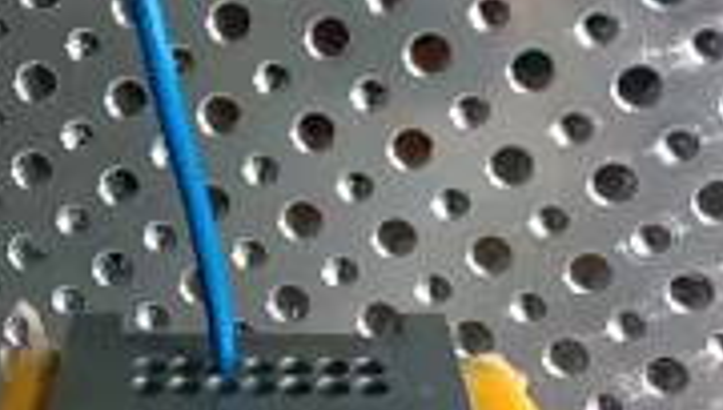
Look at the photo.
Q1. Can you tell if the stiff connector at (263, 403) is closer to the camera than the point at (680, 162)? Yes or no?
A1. Yes.

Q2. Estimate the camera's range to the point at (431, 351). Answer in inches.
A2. Roughly 4.8 inches from the viewpoint.

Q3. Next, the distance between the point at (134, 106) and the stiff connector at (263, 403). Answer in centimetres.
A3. Roughly 15.1 centimetres in a straight line.

